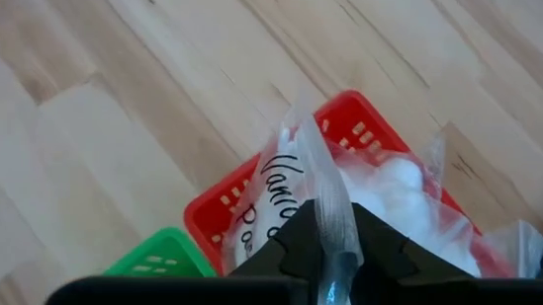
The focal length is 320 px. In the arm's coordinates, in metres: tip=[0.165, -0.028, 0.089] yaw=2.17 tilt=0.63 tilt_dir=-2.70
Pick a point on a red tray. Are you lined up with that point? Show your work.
Red tray: pixel (349, 115)
Spot straight below the gripper: (296, 226)
Error right in the picture: about 0.022 m
Error up in the picture: about 0.057 m
Picture right, in the arm's axes = (cos(yaw), sin(yaw)) = (cos(2.17), sin(2.17)) = (-0.564, 0.826)
Picture up, in the arm's axes = (-sin(yaw), cos(yaw)) = (-0.826, -0.564)
Move = error right * picture right + error up * picture up = 0.022 * (-0.564, 0.826) + 0.057 * (-0.826, -0.564) = (-0.059, -0.014) m
Target = tip + move = (0.165, -0.028) + (-0.059, -0.014) = (0.106, -0.042) m
Distance to move = sqrt((-0.059)^2 + (-0.014)^2) = 0.061 m
Lined up (within 0.02 m)? 0.061 >= 0.02, so no
